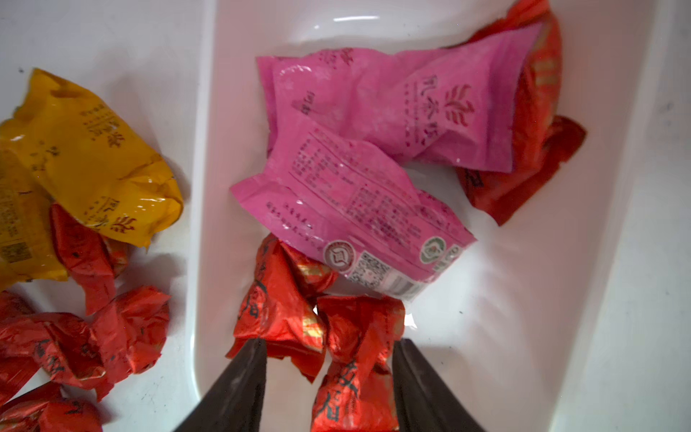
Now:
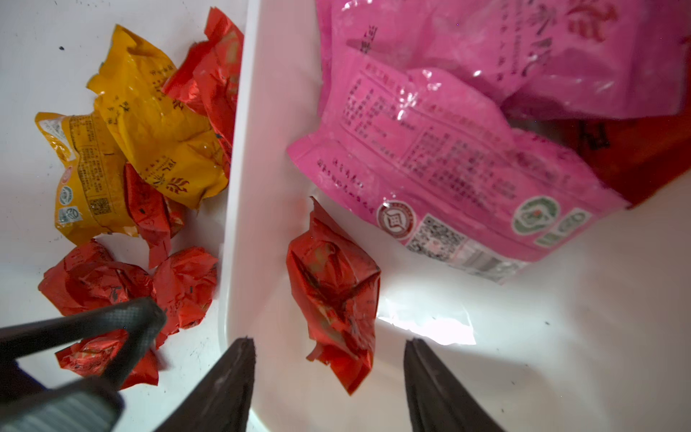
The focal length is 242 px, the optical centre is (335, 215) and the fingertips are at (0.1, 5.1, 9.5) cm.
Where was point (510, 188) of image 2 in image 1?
[417, 231]
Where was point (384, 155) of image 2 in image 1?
[331, 203]
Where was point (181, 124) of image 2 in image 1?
[120, 161]
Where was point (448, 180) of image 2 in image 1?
[379, 224]
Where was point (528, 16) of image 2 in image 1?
[421, 104]
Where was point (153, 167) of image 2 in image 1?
[93, 210]
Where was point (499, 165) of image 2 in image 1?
[411, 214]
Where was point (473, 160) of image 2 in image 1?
[395, 211]
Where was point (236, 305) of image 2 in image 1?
[202, 337]
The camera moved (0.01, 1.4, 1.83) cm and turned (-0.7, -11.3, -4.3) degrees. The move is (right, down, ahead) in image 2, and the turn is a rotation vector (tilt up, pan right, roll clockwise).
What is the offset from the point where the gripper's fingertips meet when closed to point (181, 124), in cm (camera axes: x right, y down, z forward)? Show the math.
Same point in image 1: (120, 161)
Lens distortion: small, but non-square pixels can throw off triangulation
Estimated depth ≈ 16.1 cm
Right of the camera ≈ -10.2 cm
Down from the camera ≈ -5.7 cm
Offset = (right, down, depth) - fingertips = (-10.2, -5.7, 16.1) - (0.1, 5.1, 9.5) = (-10.3, -10.8, 6.6) cm
Is that point where the fingertips would close? no
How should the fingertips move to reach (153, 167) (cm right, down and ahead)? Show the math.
Same point in image 1: (93, 210)
Lens distortion: small, but non-square pixels can throw off triangulation
Estimated depth ≈ 15.4 cm
Right of the camera ≈ -11.6 cm
Down from the camera ≈ -2.9 cm
Offset = (right, down, depth) - fingertips = (-11.6, -2.9, 15.4) - (0.1, 5.1, 9.5) = (-11.7, -8.0, 5.9) cm
Is that point where the fingertips would close? no
